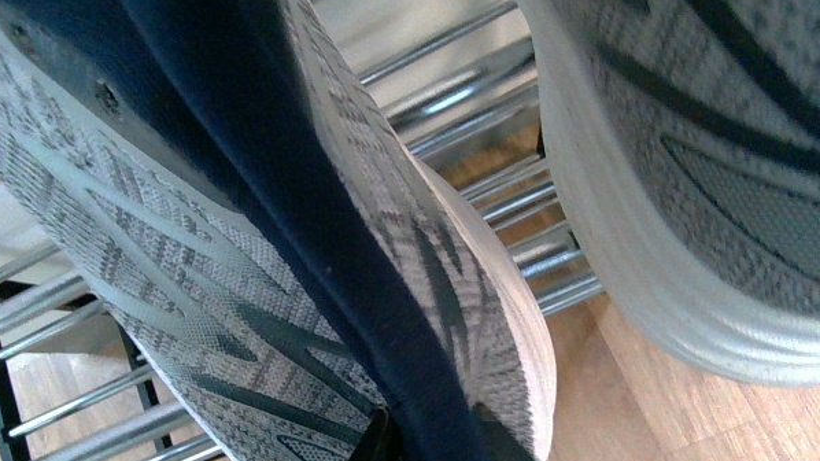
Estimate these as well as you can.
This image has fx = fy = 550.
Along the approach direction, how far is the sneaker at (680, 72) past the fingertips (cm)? 2.5
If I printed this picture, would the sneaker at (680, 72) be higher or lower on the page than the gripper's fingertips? higher
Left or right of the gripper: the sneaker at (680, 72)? right
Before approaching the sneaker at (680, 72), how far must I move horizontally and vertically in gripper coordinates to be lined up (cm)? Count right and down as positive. (4.4, -5.7)
